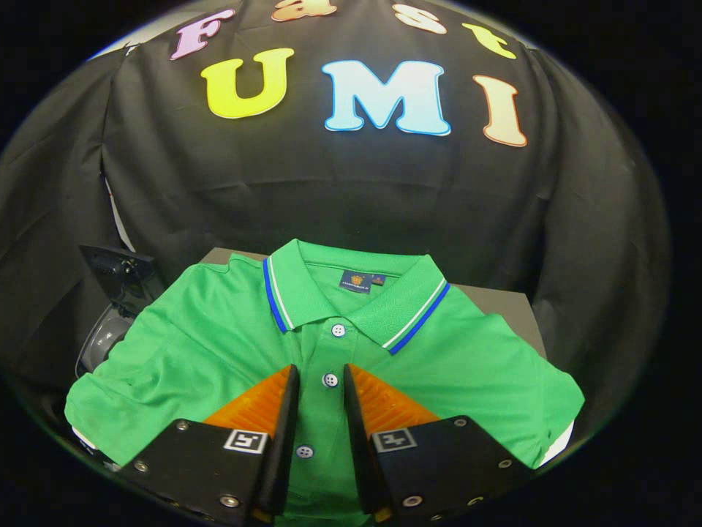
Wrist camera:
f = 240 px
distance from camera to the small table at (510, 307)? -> 185 mm
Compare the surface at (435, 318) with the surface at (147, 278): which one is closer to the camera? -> The surface at (435, 318)
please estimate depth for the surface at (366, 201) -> 720 mm
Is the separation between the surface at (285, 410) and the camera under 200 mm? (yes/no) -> Yes
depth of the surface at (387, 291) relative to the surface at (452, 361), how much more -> 47 mm
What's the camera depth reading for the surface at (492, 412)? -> 99 mm
